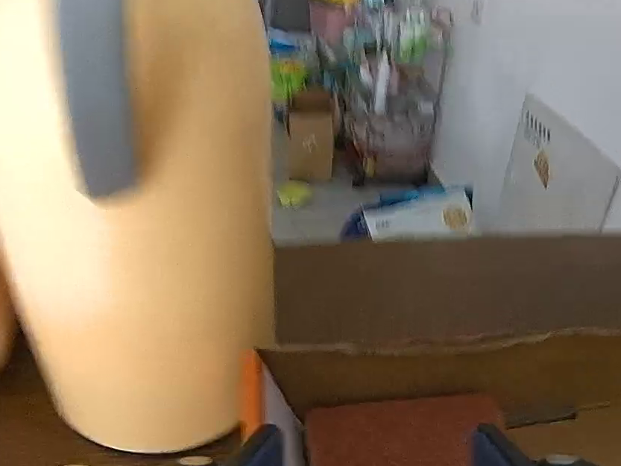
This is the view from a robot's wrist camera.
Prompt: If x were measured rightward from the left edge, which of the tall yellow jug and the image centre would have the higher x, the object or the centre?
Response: the centre

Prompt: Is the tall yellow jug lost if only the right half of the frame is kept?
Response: yes

